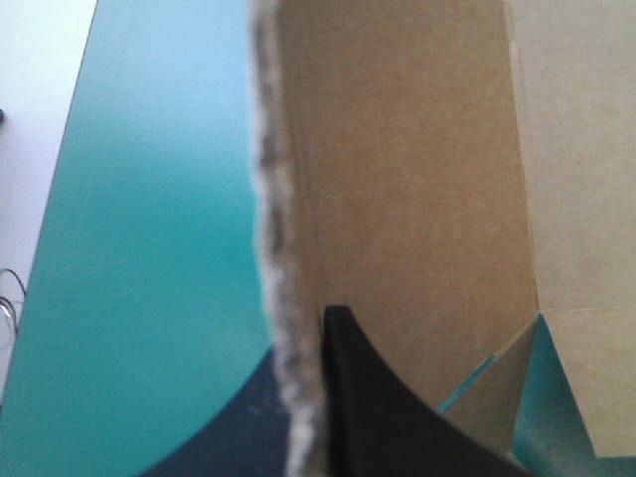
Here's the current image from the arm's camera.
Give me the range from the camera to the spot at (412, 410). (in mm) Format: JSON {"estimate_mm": 73}
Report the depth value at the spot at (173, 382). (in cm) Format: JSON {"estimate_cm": 45.6}
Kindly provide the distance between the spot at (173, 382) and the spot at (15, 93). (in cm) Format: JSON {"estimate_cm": 38.4}
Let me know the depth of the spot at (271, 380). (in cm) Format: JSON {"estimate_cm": 8.4}
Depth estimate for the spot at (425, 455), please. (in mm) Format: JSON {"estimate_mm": 61}
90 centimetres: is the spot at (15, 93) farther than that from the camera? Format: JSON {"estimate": false}
